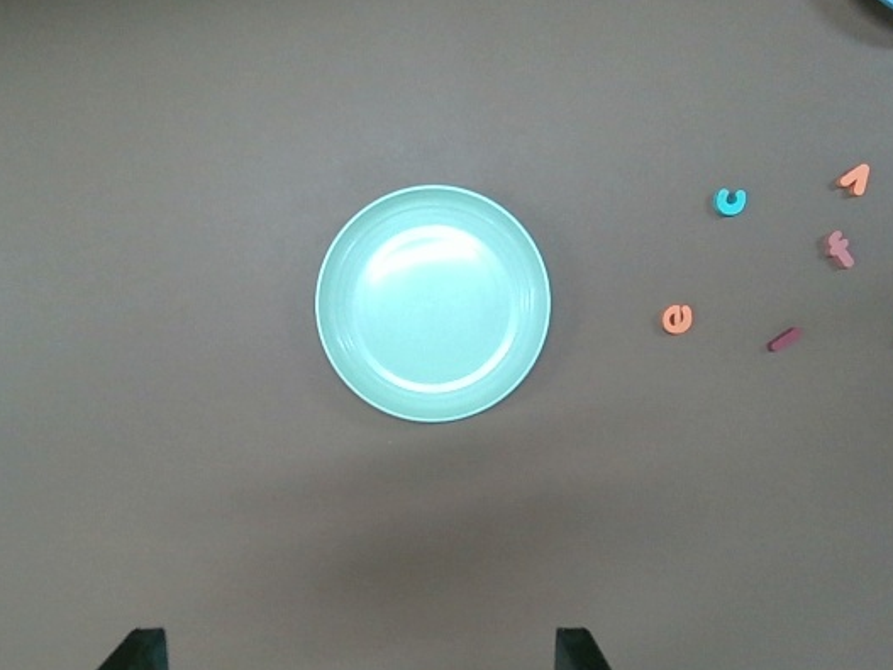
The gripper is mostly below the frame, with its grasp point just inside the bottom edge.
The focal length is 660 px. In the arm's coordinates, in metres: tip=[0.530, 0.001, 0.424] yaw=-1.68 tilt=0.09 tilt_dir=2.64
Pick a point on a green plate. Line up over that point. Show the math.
Green plate: at (431, 284)
Where the gripper would land: (409, 385)
Error right in the image ~ 0.021 m
Error up in the image ~ 0.088 m
Image right, in the arm's axes = (cos(yaw), sin(yaw)) = (cos(-1.68), sin(-1.68)) = (-0.109, -0.994)
Image up, in the arm's axes = (-sin(yaw), cos(yaw)) = (0.994, -0.109)
Move = error right * image right + error up * image up = 0.021 * (-0.109, -0.994) + 0.088 * (0.994, -0.109) = (0.085, -0.030) m
New position = tip + move = (0.530, 0.001) + (0.085, -0.030) = (0.615, -0.029) m
Distance to move = sqrt(0.085**2 + (-0.030)**2) = 0.090 m
Lined up already (within 0.02 m)? 0.090 >= 0.02, so no
